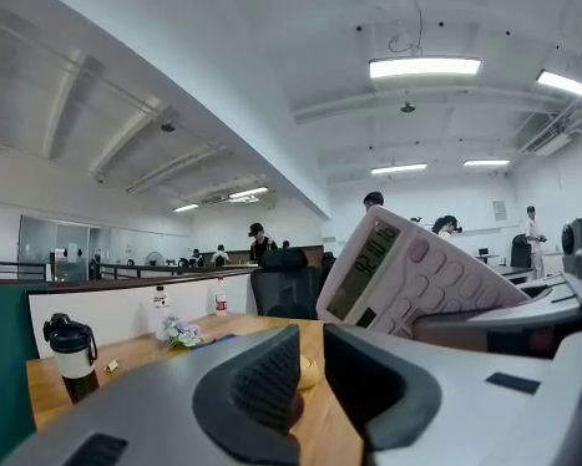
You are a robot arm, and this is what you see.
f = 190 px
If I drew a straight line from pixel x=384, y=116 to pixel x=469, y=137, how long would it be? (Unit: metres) 2.2 m.
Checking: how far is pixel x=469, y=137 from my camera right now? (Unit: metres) 2.8 m.
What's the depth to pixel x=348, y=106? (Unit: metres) 2.5 m.
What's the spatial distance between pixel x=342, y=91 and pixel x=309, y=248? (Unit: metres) 3.8 m.
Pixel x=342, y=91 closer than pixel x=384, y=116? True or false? True.
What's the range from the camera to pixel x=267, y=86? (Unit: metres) 2.0 m.
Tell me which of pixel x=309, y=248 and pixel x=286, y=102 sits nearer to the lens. Pixel x=286, y=102.
